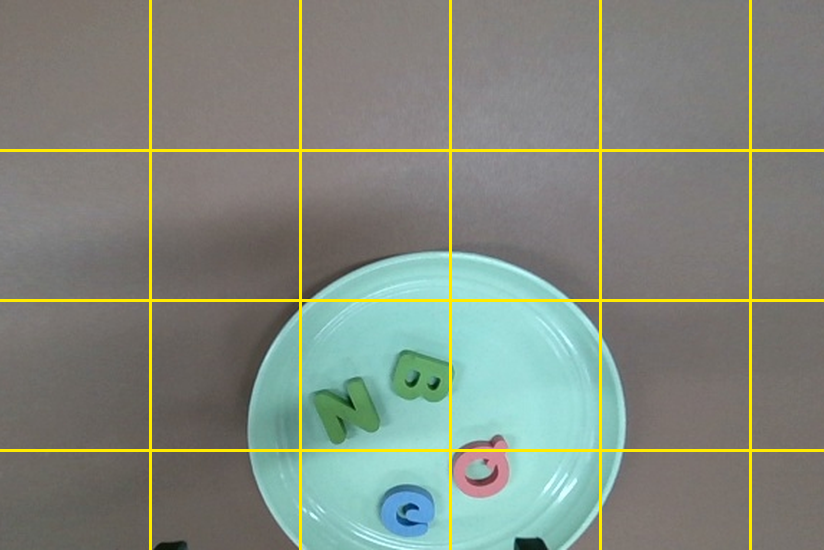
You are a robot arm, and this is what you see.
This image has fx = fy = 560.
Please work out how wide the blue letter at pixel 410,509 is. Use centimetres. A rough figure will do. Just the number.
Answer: 3
